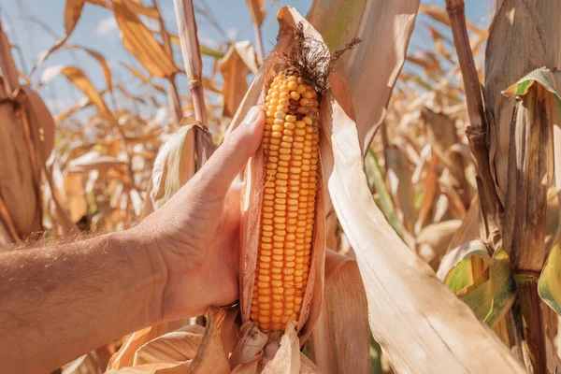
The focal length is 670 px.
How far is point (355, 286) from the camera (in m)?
0.525
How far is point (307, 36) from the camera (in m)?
0.497
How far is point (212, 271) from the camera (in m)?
0.526
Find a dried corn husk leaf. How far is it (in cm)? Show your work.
Position in the image: (388, 260)
Edge pixels: (279, 16), (458, 369)
Apparent size = sqrt((458 - 279)**2 + (369 - 16)**2) = 396 px
True size ~ 23.5 cm
Depth = focal length * true size / apparent size = 670 * 23.5 / 396 = 39.8 cm
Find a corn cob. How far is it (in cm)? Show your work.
Position in the image: (286, 202)
Edge pixels: (277, 329), (295, 75)
Apparent size = sqrt((295 - 277)**2 + (329 - 75)**2) = 255 px
True size ~ 18.8 cm
Depth = focal length * true size / apparent size = 670 * 18.8 / 255 = 49.4 cm
